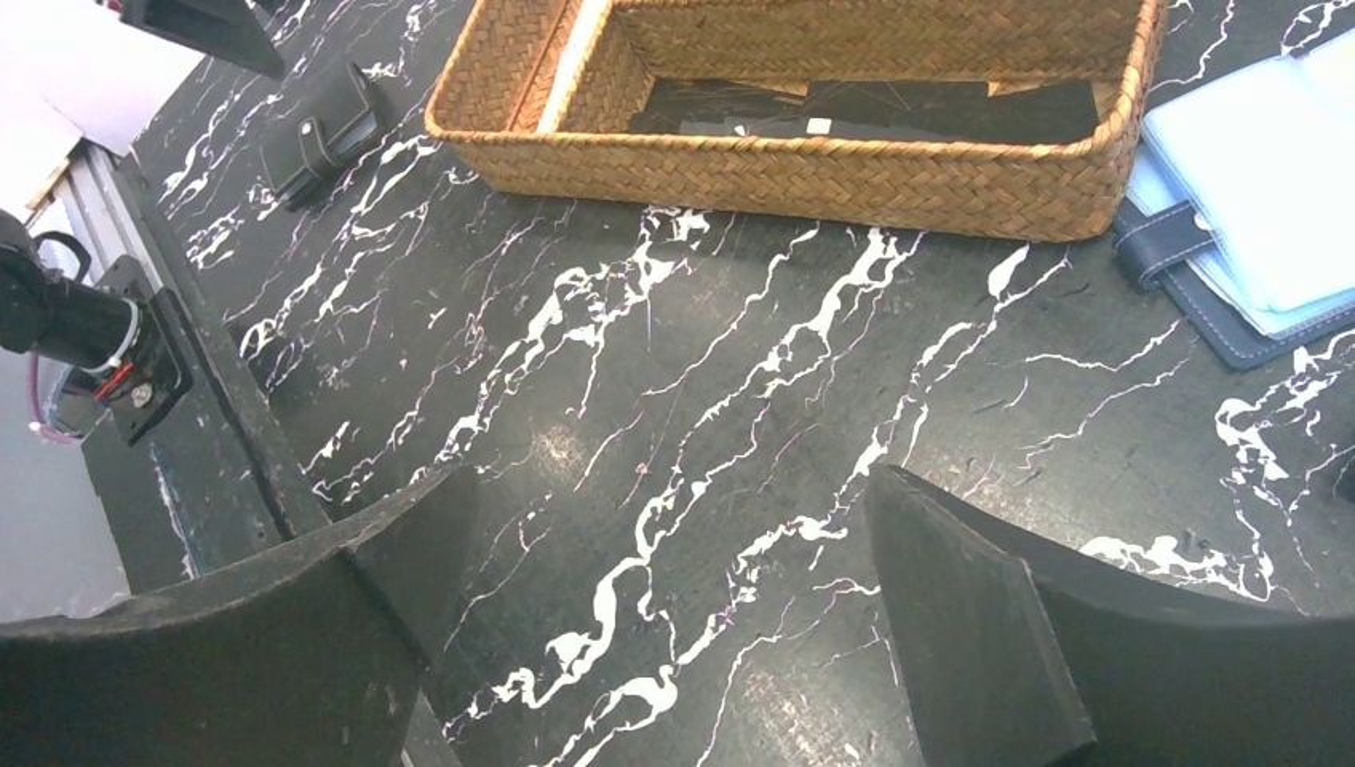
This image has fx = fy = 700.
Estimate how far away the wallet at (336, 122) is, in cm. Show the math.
Actual span ≈ 10.9 cm
Edges: (268, 183), (375, 88)
Apparent span = √((375 - 268)² + (183 - 88)²) = 143 px
Distance = focal length × actual span / apparent span = 700 × 10.9 / 143 = 53.4 cm
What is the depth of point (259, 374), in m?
0.488
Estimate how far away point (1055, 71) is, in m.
0.308
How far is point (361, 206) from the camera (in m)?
0.502
